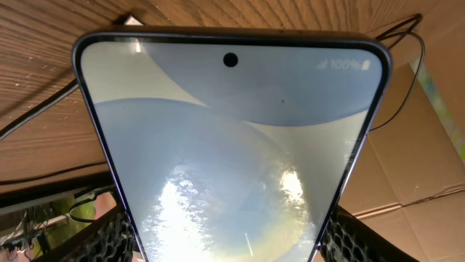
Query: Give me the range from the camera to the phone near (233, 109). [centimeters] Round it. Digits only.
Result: 6
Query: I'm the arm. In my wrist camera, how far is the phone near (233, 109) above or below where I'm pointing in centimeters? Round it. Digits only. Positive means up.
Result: 5
